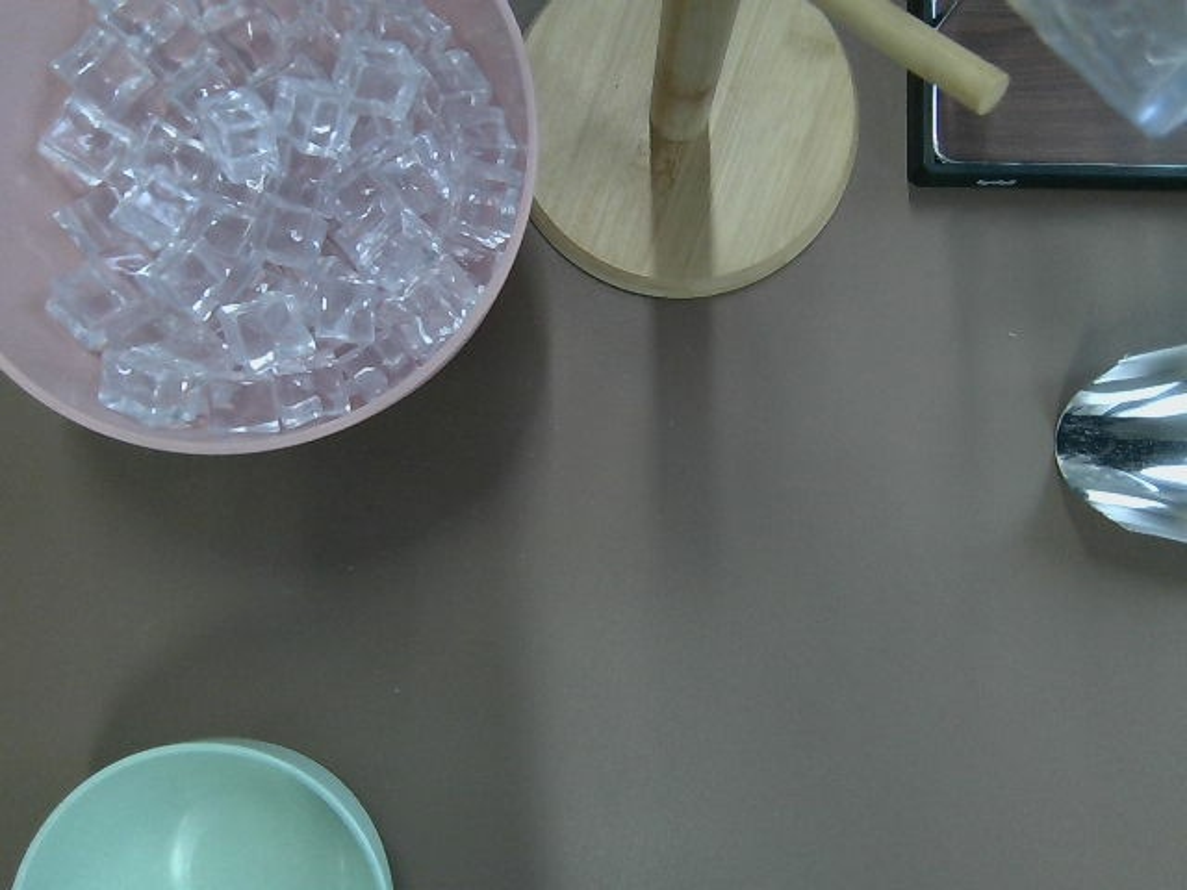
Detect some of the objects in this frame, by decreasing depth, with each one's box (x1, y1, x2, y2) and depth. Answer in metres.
1. black and brown tray: [907, 0, 1187, 189], 0.365 m
2. light green bowl: [13, 740, 393, 890], 0.356 m
3. metal scoop: [1055, 345, 1187, 543], 0.349 m
4. clear plastic ice cube: [260, 197, 328, 269], 0.326 m
5. clear plastic ice cube: [111, 171, 198, 250], 0.319 m
6. clear plastic ice cube: [37, 98, 134, 185], 0.318 m
7. clear plastic ice cube: [198, 89, 278, 185], 0.316 m
8. clear plastic ice cube: [273, 78, 354, 158], 0.314 m
9. clear plastic ice cube: [52, 26, 156, 117], 0.313 m
10. clear plastic ice cube: [334, 35, 428, 121], 0.310 m
11. clear plastic ice cube: [215, 293, 317, 373], 0.304 m
12. clear plastic ice cube: [46, 265, 137, 350], 0.304 m
13. clear plastic ice cube: [306, 269, 378, 345], 0.303 m
14. clear plastic ice cube: [276, 371, 325, 428], 0.300 m
15. clear plastic ice cube: [208, 376, 282, 434], 0.295 m
16. clear plastic ice cube: [98, 343, 208, 428], 0.287 m
17. pink bowl: [0, 0, 538, 454], 0.282 m

